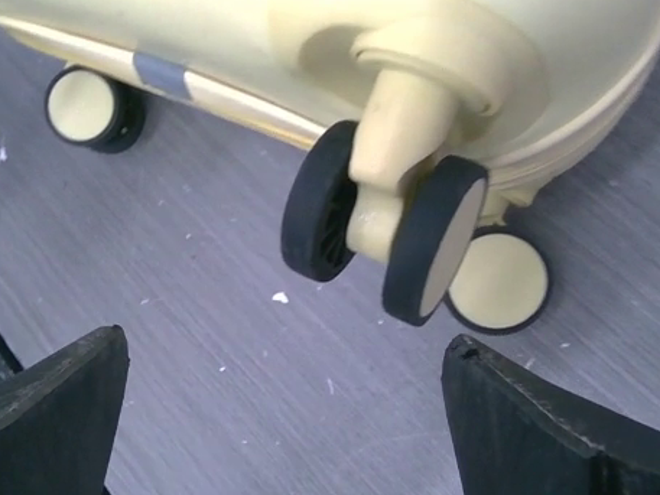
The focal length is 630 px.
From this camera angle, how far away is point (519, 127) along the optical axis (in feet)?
0.680

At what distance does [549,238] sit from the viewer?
353 mm

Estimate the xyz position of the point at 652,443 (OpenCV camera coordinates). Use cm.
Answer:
(4.2, 2.6, 8.4)

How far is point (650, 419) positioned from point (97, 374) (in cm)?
30.0

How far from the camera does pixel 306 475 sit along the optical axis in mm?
383

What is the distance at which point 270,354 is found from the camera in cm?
40.1

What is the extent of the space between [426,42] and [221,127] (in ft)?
0.946

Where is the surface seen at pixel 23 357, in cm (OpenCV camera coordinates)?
(-23.9, 8.5, 47.0)

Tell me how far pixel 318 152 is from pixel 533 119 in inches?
2.81

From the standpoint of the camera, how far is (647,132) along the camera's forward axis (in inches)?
13.45

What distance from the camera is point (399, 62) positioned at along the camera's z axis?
0.553 feet

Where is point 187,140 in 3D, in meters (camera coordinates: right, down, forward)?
(-0.102, -0.076, 0.441)

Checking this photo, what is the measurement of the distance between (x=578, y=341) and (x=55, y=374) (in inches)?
11.75

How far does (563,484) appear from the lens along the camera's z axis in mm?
85

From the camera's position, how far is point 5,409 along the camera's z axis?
91 millimetres

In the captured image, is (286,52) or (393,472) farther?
(393,472)

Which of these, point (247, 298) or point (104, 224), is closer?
point (247, 298)

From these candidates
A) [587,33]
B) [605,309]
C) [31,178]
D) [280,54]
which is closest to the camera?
[587,33]

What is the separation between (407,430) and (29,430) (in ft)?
0.985

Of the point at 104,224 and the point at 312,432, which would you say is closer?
the point at 312,432

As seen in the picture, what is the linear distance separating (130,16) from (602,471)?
22.2cm

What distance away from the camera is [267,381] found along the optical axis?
0.399 m

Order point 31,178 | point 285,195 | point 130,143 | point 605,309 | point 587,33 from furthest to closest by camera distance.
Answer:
point 31,178 > point 130,143 > point 285,195 > point 605,309 > point 587,33
